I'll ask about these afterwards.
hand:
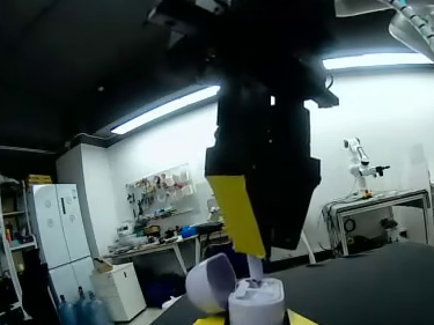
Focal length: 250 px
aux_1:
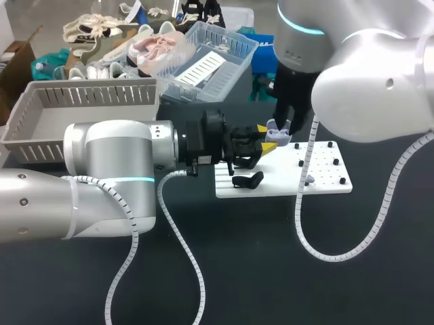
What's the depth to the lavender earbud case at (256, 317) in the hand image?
0.07 m
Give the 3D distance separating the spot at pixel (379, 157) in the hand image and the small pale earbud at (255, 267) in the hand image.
3.13 m
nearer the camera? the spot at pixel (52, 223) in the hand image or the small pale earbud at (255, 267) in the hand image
the small pale earbud at (255, 267) in the hand image
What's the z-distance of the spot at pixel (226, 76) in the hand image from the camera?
0.10 m
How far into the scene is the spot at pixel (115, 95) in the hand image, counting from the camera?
3.50 m
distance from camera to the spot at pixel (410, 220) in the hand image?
2.30 m
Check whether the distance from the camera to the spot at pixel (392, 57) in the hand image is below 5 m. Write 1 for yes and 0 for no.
1
